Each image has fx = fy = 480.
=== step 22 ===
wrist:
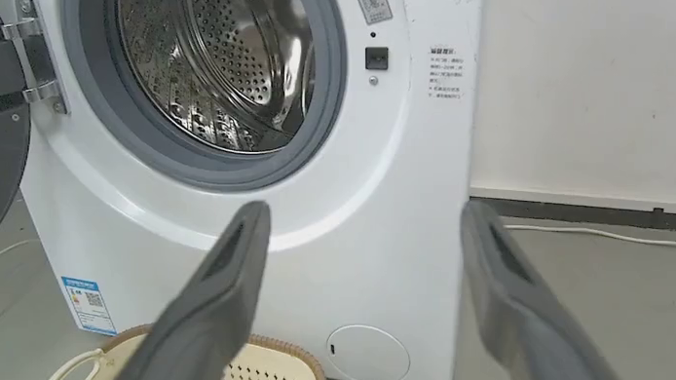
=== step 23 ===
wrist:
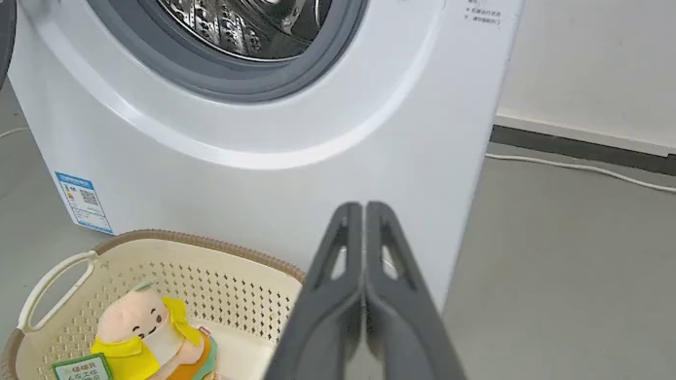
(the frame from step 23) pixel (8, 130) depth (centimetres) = 108.6
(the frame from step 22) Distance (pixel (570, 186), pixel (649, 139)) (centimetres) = 17.3
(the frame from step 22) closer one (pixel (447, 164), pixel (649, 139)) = pixel (447, 164)
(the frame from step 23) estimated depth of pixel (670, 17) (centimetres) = 79.5
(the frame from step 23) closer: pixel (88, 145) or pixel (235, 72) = pixel (235, 72)
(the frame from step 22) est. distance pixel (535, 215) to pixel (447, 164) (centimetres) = 67.5
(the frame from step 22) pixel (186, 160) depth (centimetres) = 60.9
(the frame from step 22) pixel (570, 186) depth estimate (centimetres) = 100.4
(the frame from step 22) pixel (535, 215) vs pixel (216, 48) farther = pixel (535, 215)
